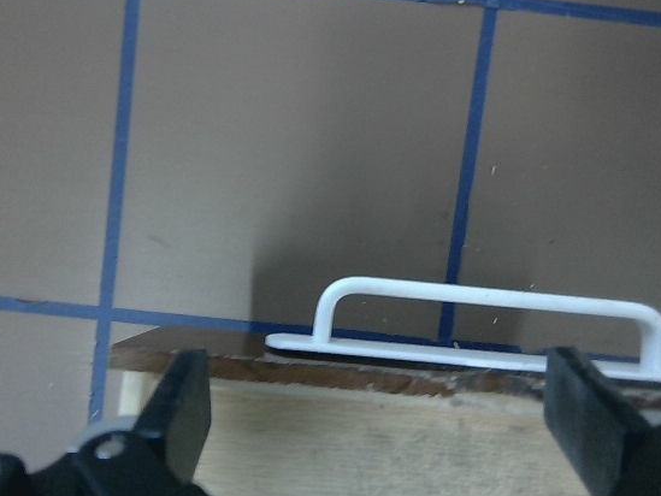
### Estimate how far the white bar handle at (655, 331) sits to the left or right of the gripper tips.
Right 13.5 centimetres.

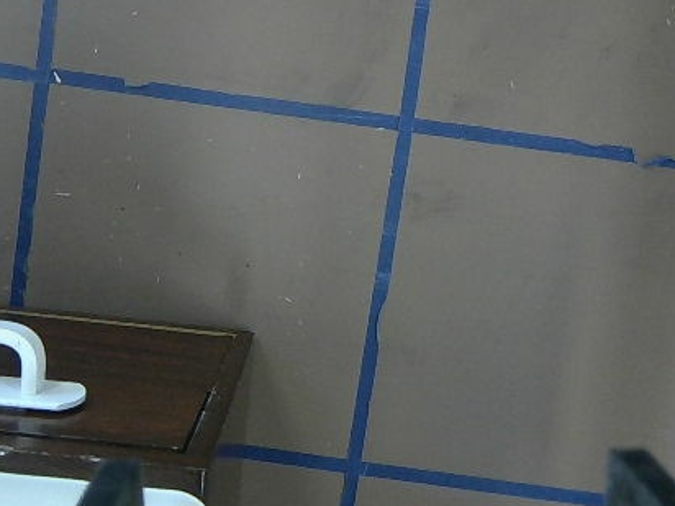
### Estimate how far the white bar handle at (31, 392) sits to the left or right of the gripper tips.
Left 14.3 centimetres.

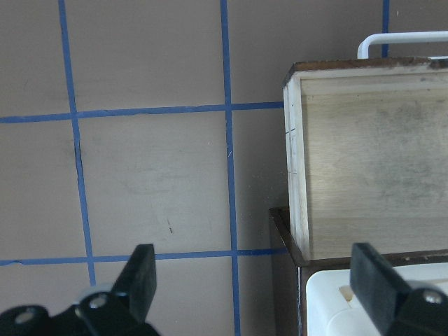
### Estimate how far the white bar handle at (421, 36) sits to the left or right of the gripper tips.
Right 19.5 centimetres.

